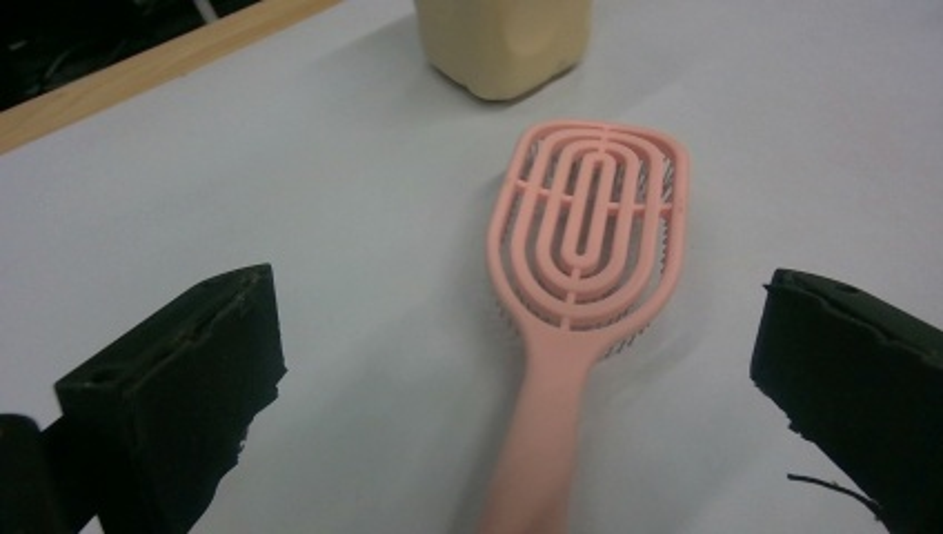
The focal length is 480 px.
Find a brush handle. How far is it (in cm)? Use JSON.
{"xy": [528, 492], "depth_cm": 14.1}
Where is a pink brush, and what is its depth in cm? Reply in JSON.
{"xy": [588, 221], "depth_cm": 19.7}
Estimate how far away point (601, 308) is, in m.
0.172
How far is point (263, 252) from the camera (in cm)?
23.7
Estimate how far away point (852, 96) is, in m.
0.259
